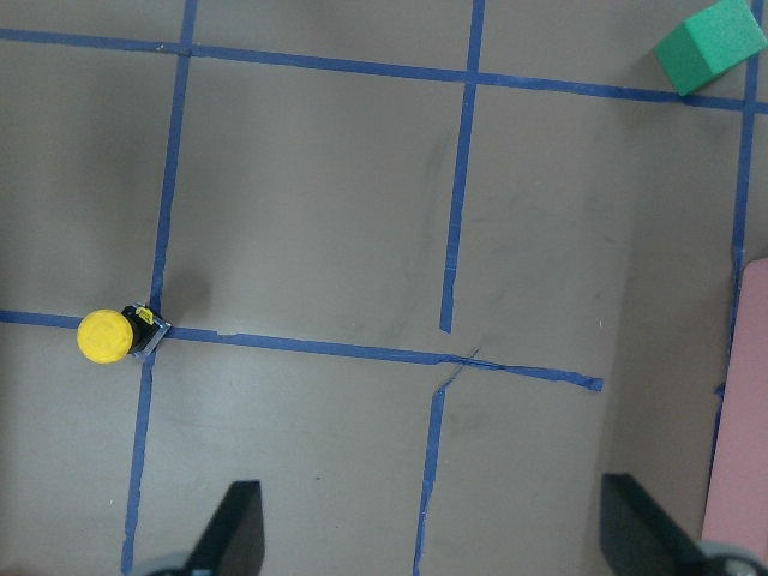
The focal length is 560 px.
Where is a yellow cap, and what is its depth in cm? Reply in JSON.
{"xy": [105, 333], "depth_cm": 39.7}
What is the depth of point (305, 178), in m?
0.465
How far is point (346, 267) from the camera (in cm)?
46.5
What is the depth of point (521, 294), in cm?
46.4
